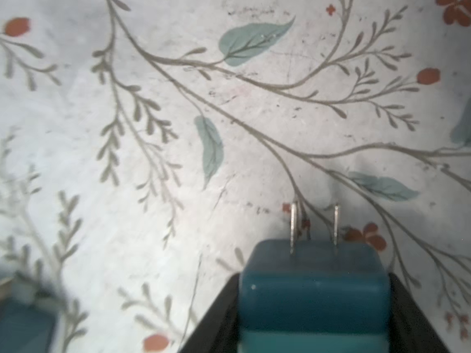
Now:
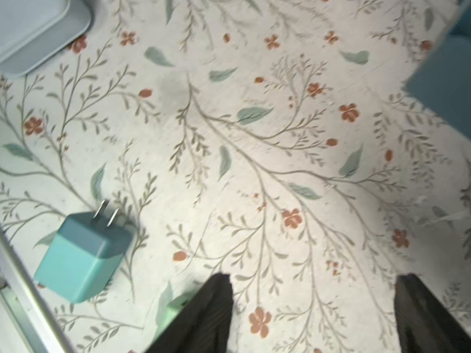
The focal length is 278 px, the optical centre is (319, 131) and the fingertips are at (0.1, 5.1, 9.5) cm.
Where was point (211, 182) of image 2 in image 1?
[189, 193]
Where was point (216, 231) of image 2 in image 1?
[217, 286]
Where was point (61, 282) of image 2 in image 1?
out of view
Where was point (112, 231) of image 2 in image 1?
out of view
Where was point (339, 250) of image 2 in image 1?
[467, 291]
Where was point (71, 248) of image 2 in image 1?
out of view
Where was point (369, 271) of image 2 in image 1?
out of view
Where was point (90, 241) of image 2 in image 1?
out of view
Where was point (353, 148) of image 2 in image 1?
out of view
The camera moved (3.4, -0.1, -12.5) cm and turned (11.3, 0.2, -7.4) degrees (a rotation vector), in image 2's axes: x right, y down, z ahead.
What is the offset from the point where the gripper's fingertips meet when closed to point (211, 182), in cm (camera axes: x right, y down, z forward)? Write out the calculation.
In image 1: (189, 193)
Lens distortion: small
Without the rotation = (189, 193) rotated by (-11.3, -0.2, 7.4) degrees = (169, 235)
Parallax in y = 235 - 182 = 53 px
Pixels from centre = 235 - 131 = 104 px
Depth = (focal length × move down - pixels from centre × move ahead) / parallax = (278 × (-0.1) - 104 × (-12.5)) / 53 = (-27.8 - (-1300)) / 53 = 1272.2 / 53 = 24.0 cm
Right of the camera ≈ -9.4 cm
Down from the camera ≈ 4.1 cm
From the fingertips = (right, down, depth) - fingertips = (-9.4, 4.1, 24.0) - (0.1, 5.1, 9.5) = (-9.5, -1.0, 14.5) cm
Between the fingers? no
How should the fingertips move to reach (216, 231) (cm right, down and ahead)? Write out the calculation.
In image 1: (217, 286)
Lens distortion: small
Without the rotation = (217, 286) rotated by (-11.3, -0.2, 7.4) degrees = (176, 350)
Parallax in y = 350 - 231 = 119 px
Pixels from centre = 350 - 131 = 219 px
Depth = (focal length × move down - pixels from centre × move ahead) / parallax = (278 × (-0.1) - 219 × (-12.5)) / 119 = (-27.8 - (-2737.5)) / 119 = 2709.7 / 119 = 22.8 cm
Right of the camera ≈ -8.5 cm
Down from the camera ≈ 7.6 cm
From the fingertips = (right, down, depth) - fingertips = (-8.5, 7.6, 22.8) - (0.1, 5.1, 9.5) = (-8.6, 2.5, 13.3) cm
Between the fingers? no
